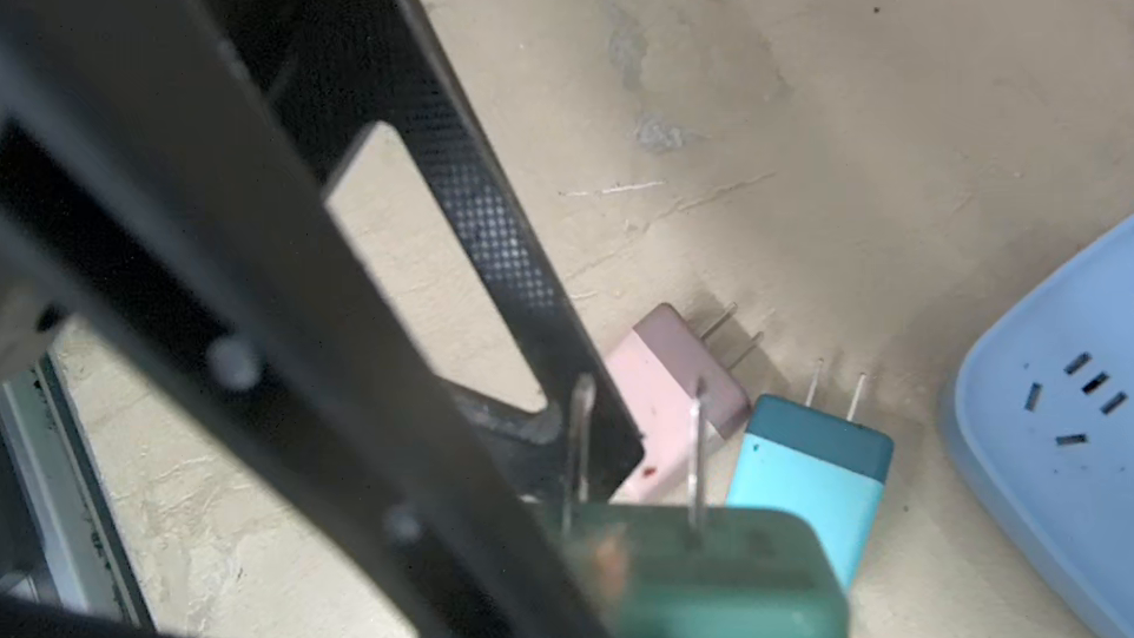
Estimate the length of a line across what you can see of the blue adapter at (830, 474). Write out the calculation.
True size: about 4.0 cm
Edge pixels: (740, 446), (882, 491)
Size in the image = sqrt((882 - 740)^2 + (491 - 446)^2) = 149 px
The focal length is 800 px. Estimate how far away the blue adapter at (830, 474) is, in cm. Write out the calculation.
Depth = focal length * true size / size in the image = 800 * 4.0 / 149 = 21.5 cm
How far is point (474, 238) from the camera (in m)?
0.113
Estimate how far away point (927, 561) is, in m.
0.237
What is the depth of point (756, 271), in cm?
27.0
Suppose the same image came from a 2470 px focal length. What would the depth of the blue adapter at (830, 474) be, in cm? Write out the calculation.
Depth = focal length * true size / size in the image = 2470 * 4.0 / 149 = 66.3 cm
